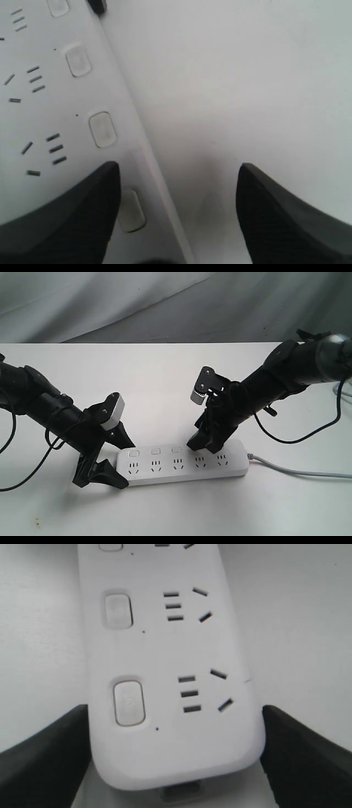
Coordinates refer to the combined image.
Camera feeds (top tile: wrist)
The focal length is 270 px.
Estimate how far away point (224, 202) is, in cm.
14.3
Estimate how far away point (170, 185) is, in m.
0.148
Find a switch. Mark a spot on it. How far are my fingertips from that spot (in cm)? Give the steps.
Where the fingertips would meet: pixel (178, 196), depth ≈ 12.0 cm
Switch: pixel (132, 209), depth ≈ 12.3 cm
Forward = object depth − fingertip depth = 12.3 − 12.0 = 0.3 cm
Right of the fingertips ≈ -2.1 cm
Down from the fingertips ≈ 0.7 cm
Total distance = √(forward² + right² + down²) = √(0.3² + (-2.1)² + 0.7²) = 2.2 cm
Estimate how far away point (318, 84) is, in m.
0.152
